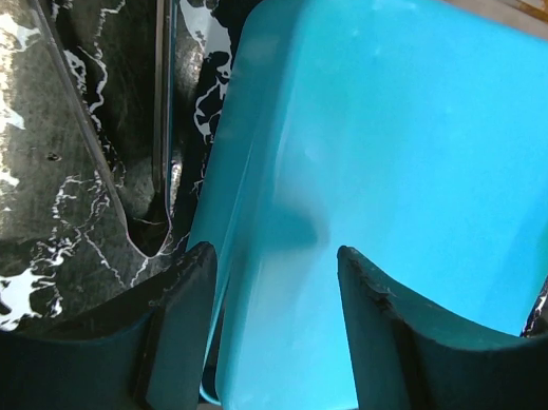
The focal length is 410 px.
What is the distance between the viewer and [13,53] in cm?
15.7

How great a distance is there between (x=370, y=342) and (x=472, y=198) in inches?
4.28

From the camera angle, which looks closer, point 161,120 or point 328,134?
point 328,134

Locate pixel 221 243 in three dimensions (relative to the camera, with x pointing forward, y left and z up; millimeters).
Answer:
(167, 21, -16)

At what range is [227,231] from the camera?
0.532 feet

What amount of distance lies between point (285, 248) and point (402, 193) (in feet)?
0.18

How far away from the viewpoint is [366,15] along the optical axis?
0.437 ft

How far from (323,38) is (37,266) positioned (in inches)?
6.47

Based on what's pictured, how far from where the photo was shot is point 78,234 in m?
0.20

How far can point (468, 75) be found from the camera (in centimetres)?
15.6

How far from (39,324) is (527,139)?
24.9cm

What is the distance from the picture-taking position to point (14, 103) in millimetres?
164

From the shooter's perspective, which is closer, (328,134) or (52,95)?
(328,134)

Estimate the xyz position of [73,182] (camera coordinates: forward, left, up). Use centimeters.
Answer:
(18.5, 8.9, 1.0)

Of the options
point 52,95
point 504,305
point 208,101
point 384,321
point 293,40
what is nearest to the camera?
point 384,321

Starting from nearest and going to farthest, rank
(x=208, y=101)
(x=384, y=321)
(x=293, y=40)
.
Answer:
(x=384, y=321) → (x=293, y=40) → (x=208, y=101)

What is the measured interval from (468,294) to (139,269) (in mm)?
168

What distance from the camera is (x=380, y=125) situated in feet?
0.49

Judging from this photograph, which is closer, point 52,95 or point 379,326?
point 379,326

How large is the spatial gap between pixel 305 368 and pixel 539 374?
0.477 feet

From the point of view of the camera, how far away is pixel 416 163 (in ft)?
0.53

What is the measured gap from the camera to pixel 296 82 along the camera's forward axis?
0.13 metres

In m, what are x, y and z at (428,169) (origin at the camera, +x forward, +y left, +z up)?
(0.165, -0.063, 0.015)
